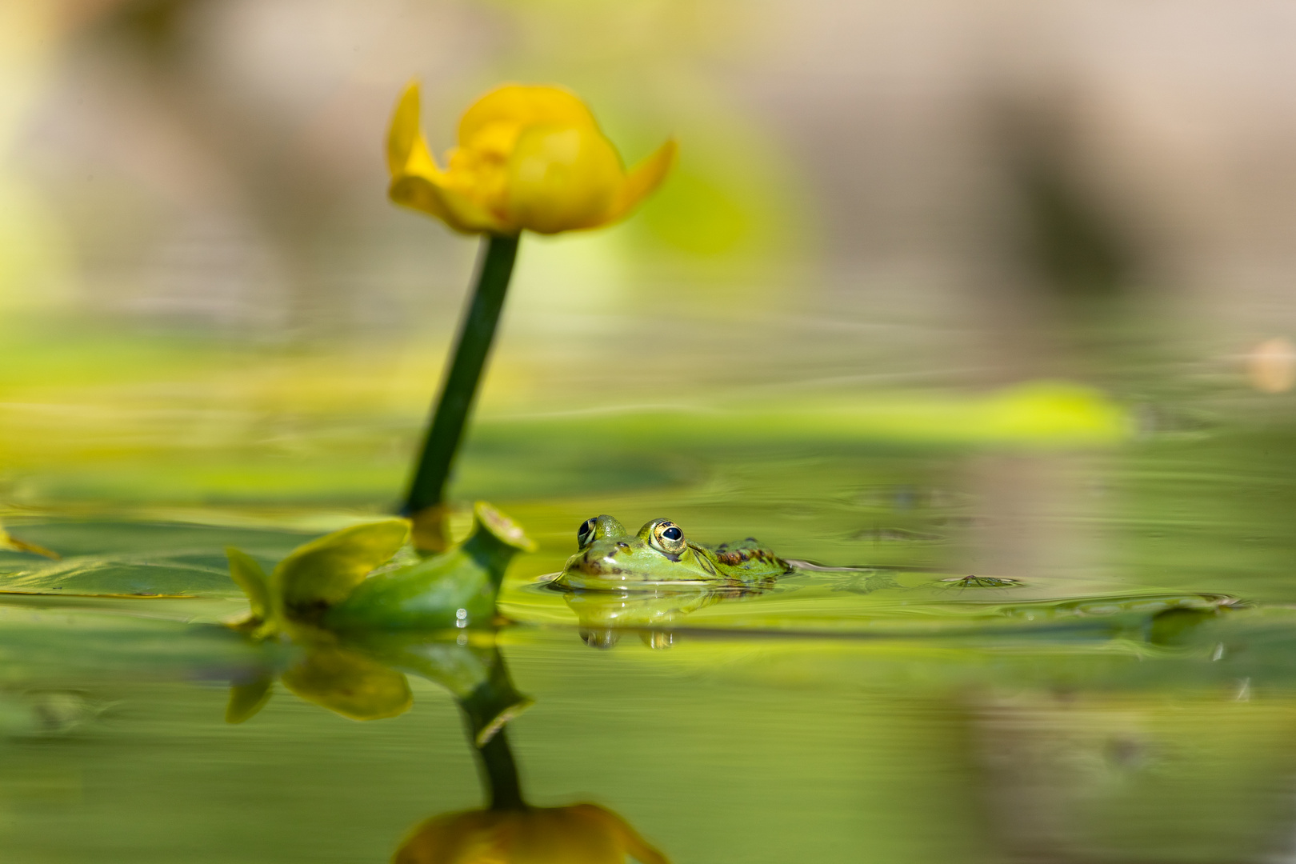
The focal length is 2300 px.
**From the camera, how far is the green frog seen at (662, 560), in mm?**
Close to 396mm.

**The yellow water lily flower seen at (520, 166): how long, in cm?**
About 4.6cm.

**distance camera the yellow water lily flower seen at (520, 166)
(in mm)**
It's about 370mm away.

